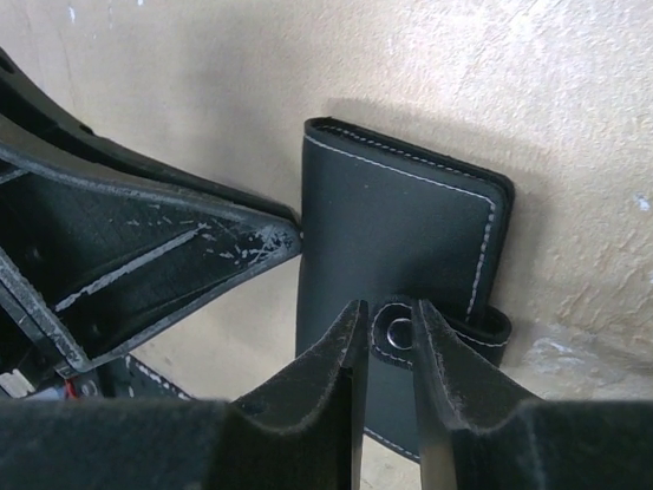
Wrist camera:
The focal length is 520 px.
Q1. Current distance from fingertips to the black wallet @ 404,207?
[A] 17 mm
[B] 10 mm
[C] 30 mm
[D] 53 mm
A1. C

